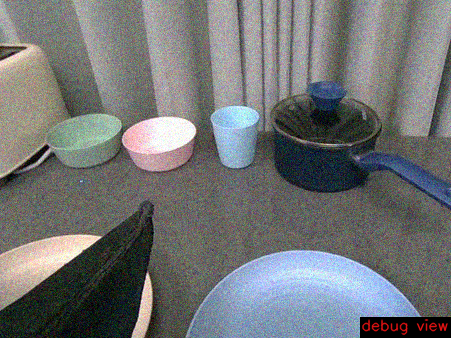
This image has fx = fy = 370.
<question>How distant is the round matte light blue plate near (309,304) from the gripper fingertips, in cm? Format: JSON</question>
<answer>{"answer_cm": 32}</answer>
